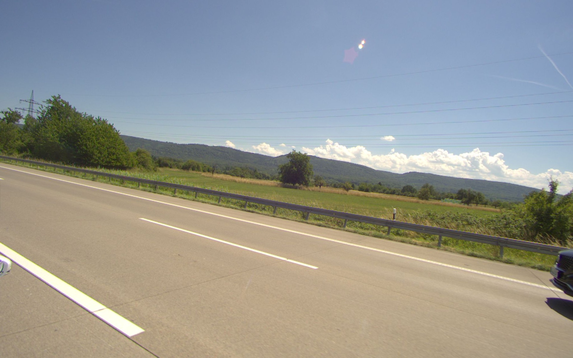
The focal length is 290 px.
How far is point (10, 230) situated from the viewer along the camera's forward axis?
568 centimetres

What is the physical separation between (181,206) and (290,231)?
6.18 metres

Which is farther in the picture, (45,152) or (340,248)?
(45,152)

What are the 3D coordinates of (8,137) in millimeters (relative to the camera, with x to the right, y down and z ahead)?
(-57796, -9916, 60999)

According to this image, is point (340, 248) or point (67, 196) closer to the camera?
point (340, 248)

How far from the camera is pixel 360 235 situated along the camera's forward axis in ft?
38.9

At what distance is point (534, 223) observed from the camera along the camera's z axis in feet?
53.2

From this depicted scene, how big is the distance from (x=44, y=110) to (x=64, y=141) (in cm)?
811

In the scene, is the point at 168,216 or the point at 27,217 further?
the point at 168,216

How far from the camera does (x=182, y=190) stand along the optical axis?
2344cm

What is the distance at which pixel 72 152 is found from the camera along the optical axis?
48.8m

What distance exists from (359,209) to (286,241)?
29.8 meters

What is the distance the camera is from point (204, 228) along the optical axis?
8.80 metres

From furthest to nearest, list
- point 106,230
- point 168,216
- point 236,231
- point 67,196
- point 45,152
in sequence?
point 45,152, point 67,196, point 168,216, point 236,231, point 106,230

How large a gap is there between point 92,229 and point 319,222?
10.0 meters

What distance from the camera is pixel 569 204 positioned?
14897 millimetres

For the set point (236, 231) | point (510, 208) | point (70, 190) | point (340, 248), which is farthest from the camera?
point (510, 208)

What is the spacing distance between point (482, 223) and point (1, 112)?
90.9m

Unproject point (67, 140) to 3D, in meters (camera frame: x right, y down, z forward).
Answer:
(-39.10, -7.88, 52.36)

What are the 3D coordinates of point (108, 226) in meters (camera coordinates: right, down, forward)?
(-4.35, 0.92, 7.15)

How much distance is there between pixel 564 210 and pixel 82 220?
20979mm

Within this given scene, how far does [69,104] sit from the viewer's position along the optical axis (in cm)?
5413

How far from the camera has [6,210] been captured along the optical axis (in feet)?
24.7
